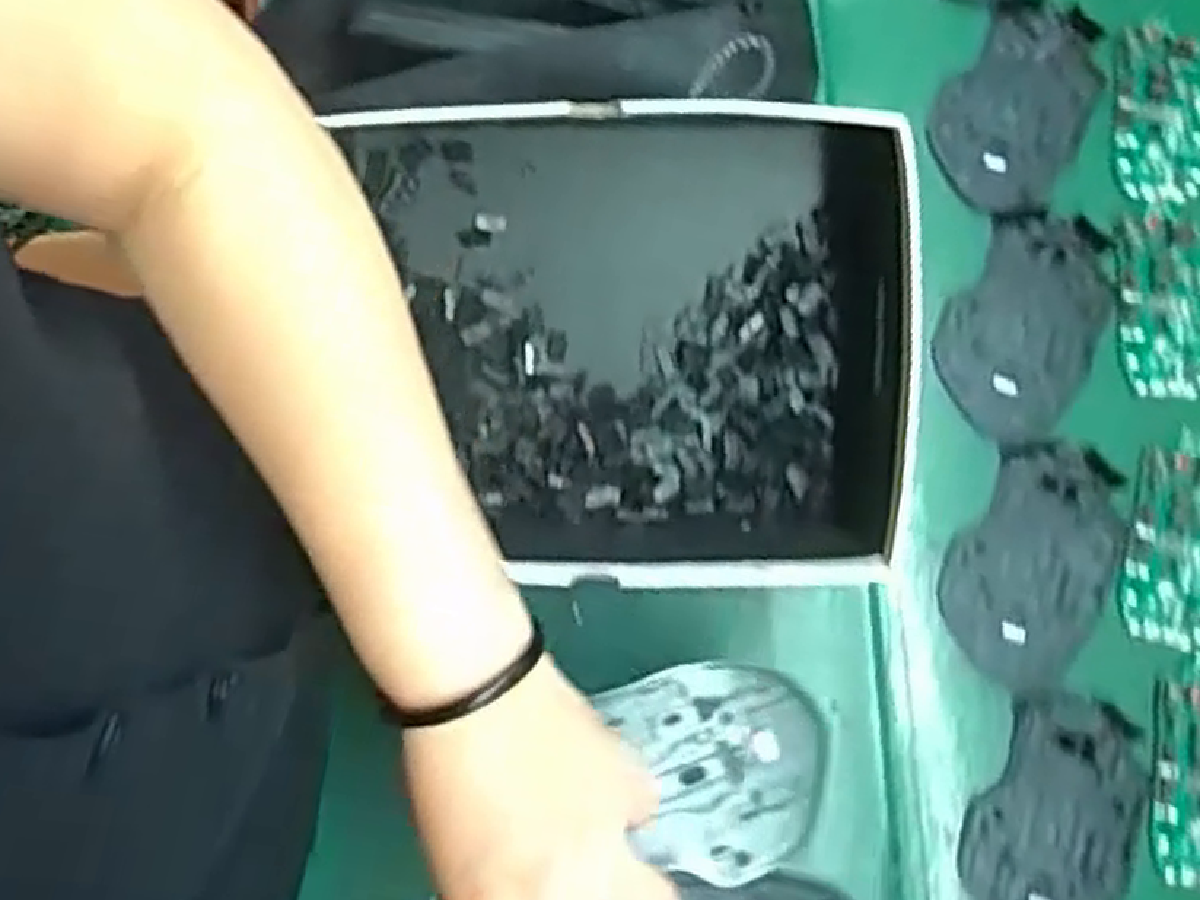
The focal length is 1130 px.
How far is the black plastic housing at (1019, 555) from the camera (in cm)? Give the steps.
Edges: (1104, 462), (972, 666)
Real size ≈ 11.9 cm
Size in pixels = √((1104 - 972)² + (666 - 462)²) = 243 px
Depth = focal length × real size / size in pixels = 1130 × 11.9 / 243 = 55.3 cm
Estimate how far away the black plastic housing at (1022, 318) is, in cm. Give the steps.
Edges: (1022, 217), (1022, 446)
Real size ≈ 11.6 cm
Size in pixels = 446 - 217 = 229 px
Depth = focal length × real size / size in pixels = 1130 × 11.6 / 229 = 57.2 cm
